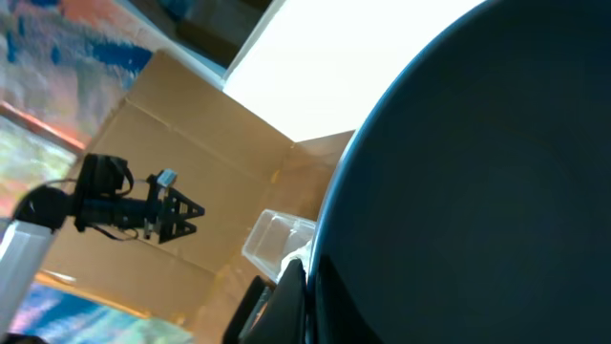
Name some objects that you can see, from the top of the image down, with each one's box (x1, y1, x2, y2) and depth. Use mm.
- cardboard box: [43, 52, 293, 328], 1177 mm
- clear plastic container: [242, 209, 316, 282], 845 mm

